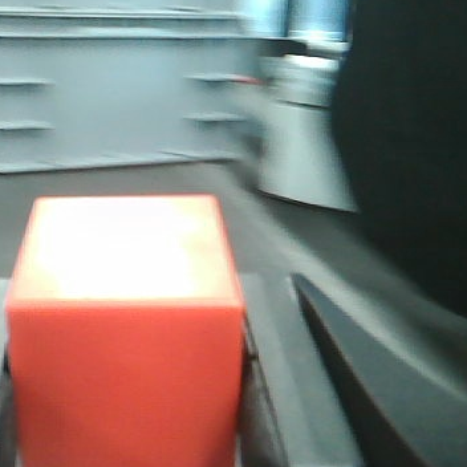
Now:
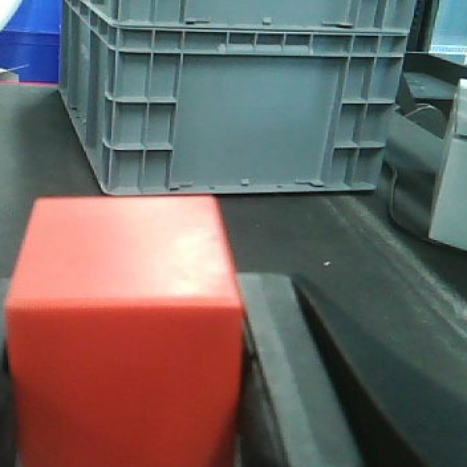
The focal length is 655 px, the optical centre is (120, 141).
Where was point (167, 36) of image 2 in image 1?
[38, 21]
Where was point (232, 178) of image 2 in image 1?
[105, 150]
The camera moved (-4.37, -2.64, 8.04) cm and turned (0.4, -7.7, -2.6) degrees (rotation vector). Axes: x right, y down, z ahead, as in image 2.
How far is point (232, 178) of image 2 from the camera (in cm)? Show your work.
Match in image 1: (105, 150)
Lens distortion: small
With the camera's turn undone = (105, 150) rotated by (-0.4, 7.7, 2.6) degrees = (193, 156)
Disparity in x = 193 - 232 = -39 px
Pixels from centre = 193 - 120 = 73 px
Depth = (focal length * move right - pixels from centre * move ahead) / disparity = (655 * (-4.37) - 73 * 8.04) / (-39) = (-2862.35 - 586.92) / (-39) = -3449.27 / (-39) = 88.4 cm
